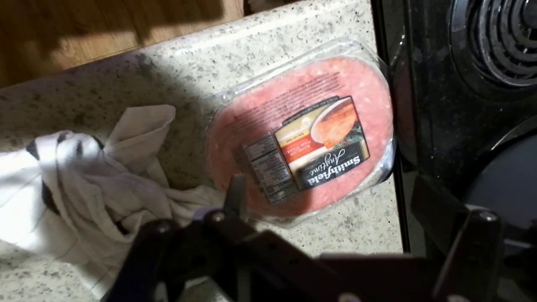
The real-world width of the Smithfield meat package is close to 220 mm.
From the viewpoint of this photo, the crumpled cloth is 260 mm away.
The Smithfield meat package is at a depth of 338 mm.
